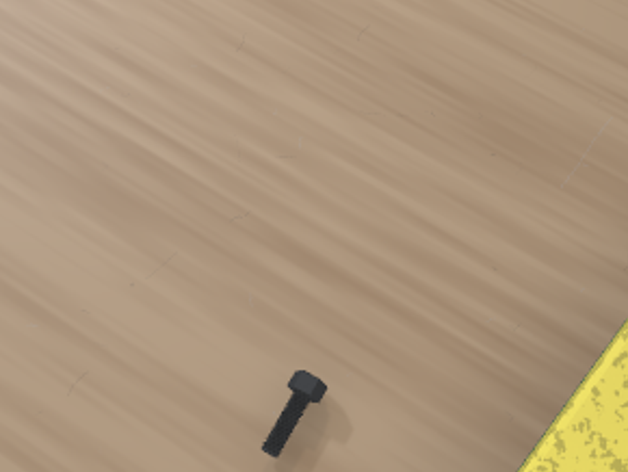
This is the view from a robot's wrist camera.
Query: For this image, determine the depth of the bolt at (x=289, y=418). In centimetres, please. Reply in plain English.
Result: Its depth is about 23.6 cm.
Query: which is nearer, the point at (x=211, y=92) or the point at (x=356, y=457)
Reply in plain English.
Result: It's the point at (x=356, y=457).
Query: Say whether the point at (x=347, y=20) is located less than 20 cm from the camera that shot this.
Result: Nope
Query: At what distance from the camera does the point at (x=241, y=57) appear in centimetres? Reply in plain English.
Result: Depth: 29.8 cm.
